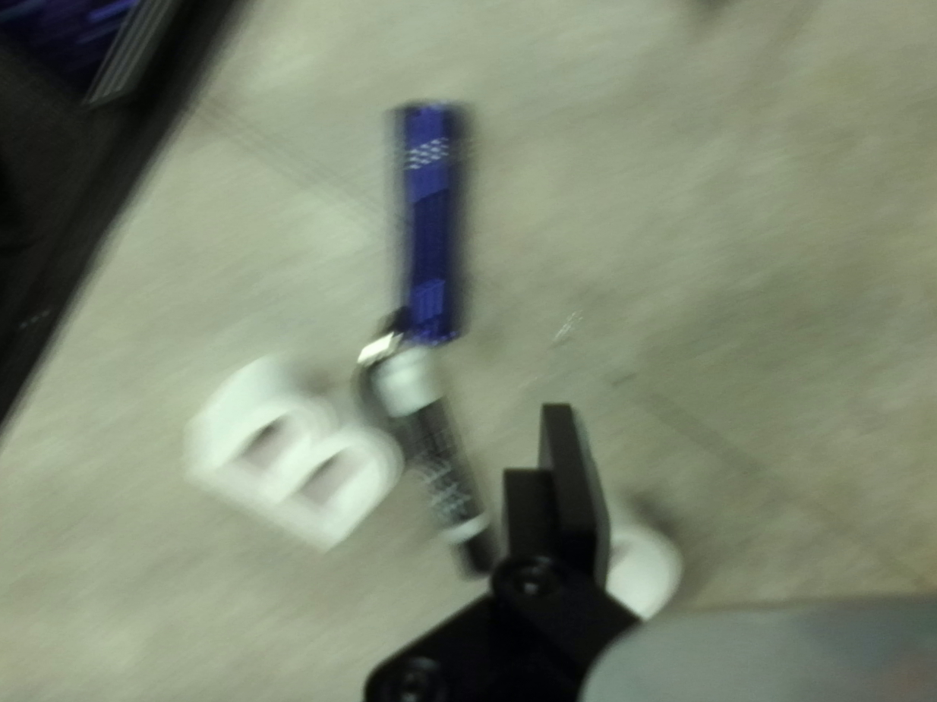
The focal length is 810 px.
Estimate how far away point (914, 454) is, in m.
0.45
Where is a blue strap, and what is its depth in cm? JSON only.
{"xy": [431, 235], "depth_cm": 29.6}
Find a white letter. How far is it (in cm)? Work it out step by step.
Pixel: (298, 461)
Opposite edges: (208, 397), (371, 511)
Apparent span = sqrt((371 - 208)^2 + (511 - 397)^2) = 199 px
Real span ≈ 7.8 cm
Distance = focal length * real span / apparent span = 810 * 7.8 / 199 = 31.7 cm
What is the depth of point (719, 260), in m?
0.36
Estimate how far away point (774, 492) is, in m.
0.43
